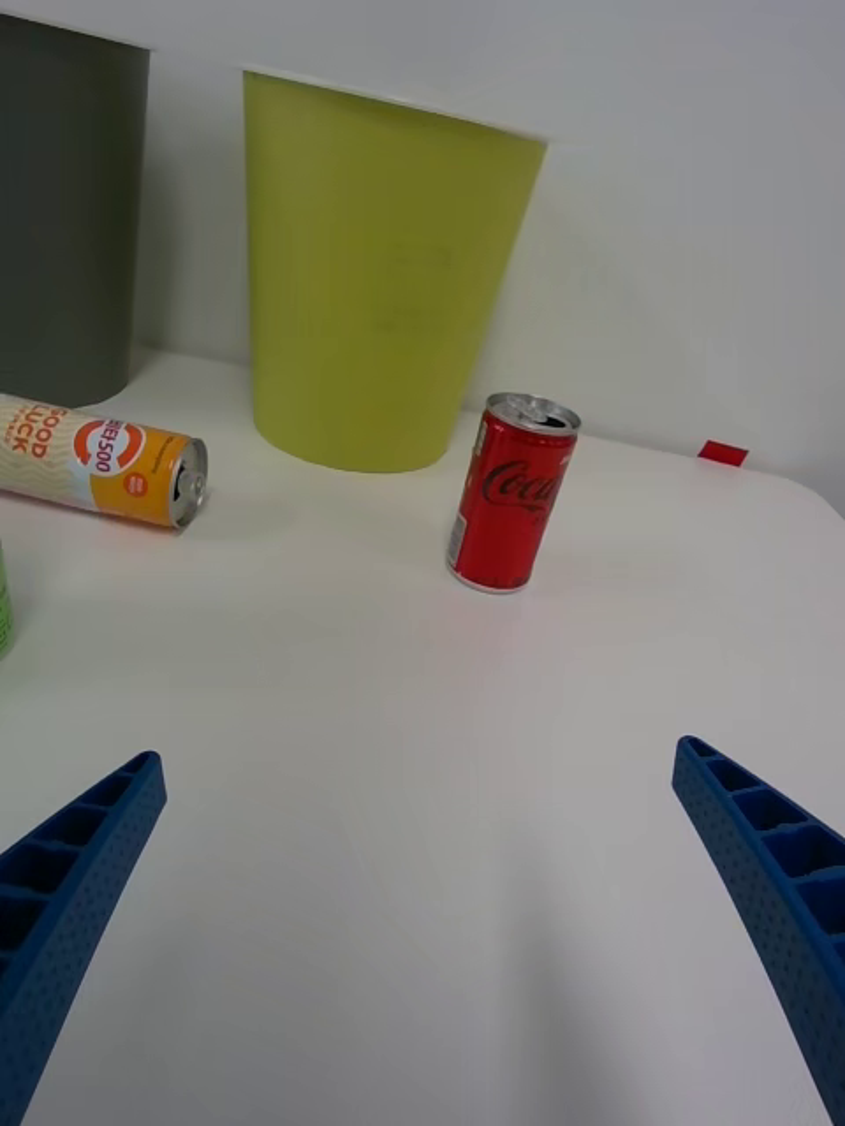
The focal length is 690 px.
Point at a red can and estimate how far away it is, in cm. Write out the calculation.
Pixel: (511, 493)
Endpoints: (487, 590), (537, 396)
Size in pixels = sqrt((537 - 487)^2 + (590 - 396)^2) = 200 px
Actual size ≈ 11.2 cm
Depth = focal length * actual size / size in pixels = 690 * 11.2 / 200 = 38.6 cm
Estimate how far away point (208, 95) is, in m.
0.523
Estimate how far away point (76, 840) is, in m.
0.119
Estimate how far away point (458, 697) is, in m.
0.325
